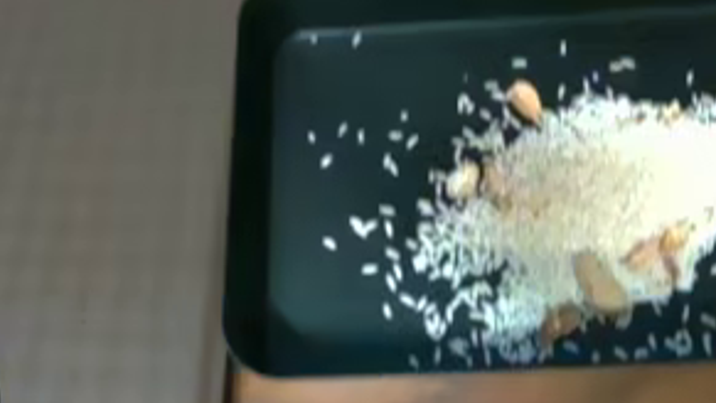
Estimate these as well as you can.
Depth estimate for the spot at (67, 146), please.
A) 39.3 cm
B) 20.1 cm
C) 10.2 cm
A

How far does the camera sit from the spot at (665, 315)?
A) 33.8 cm
B) 56.8 cm
C) 20.1 cm
D) 12.0 cm
A

Tell me how far into the scene the spot at (685, 23) sits, measured from the camera.
A) 38.4 cm
B) 54.2 cm
C) 76.3 cm
D) 27.3 cm
A

how far away is the spot at (604, 160) from the camera in this shot
A) 36.2 cm
B) 68.3 cm
A

The spot at (269, 394) closer than 21 cm to the lens?
A) Yes
B) No
B

If I drew a straight line from the spot at (714, 364) to the spot at (67, 146), how long would it be?
A) 14.3 cm
B) 21.0 cm
C) 30.9 cm
C

If I drew a straight line from the spot at (685, 23) to the spot at (254, 13), how long would it be?
A) 10.7 cm
B) 21.2 cm
C) 41.8 cm
D) 82.7 cm
B

Report the depth value at the spot at (254, 13).
A) 55.1 cm
B) 37.7 cm
B

